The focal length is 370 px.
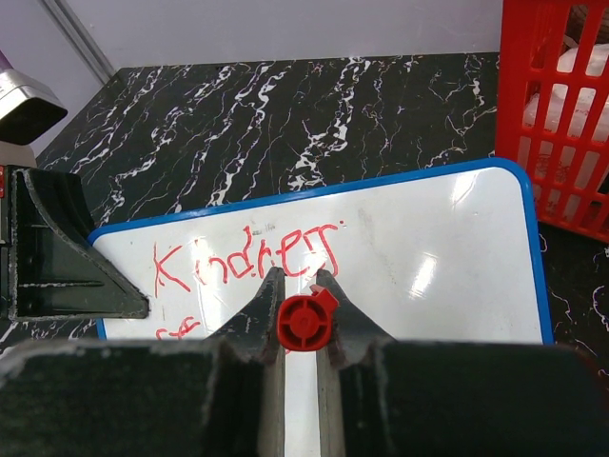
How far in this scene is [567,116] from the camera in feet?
0.801

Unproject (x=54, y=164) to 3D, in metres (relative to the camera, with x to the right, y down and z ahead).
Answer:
(-0.420, -0.113, 0.610)

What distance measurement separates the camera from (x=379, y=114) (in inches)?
19.68

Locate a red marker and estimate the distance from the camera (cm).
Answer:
(305, 322), 9.3 cm

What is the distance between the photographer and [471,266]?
22.3 cm

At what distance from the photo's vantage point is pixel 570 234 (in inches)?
13.42

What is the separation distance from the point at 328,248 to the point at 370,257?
2.7cm

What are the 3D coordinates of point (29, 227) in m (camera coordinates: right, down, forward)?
(-0.182, -0.004, 0.240)

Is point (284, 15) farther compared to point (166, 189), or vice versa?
point (284, 15)

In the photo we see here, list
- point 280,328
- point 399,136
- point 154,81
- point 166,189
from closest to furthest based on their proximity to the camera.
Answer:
point 280,328, point 399,136, point 166,189, point 154,81

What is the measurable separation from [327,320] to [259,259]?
0.158 m

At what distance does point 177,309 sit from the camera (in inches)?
10.13

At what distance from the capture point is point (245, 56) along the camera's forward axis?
663mm

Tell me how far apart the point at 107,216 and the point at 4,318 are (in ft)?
0.953

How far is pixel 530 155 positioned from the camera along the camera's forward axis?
287 millimetres

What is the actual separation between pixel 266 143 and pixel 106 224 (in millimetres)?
241

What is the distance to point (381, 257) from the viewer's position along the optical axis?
232mm

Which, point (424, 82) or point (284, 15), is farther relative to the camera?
point (284, 15)
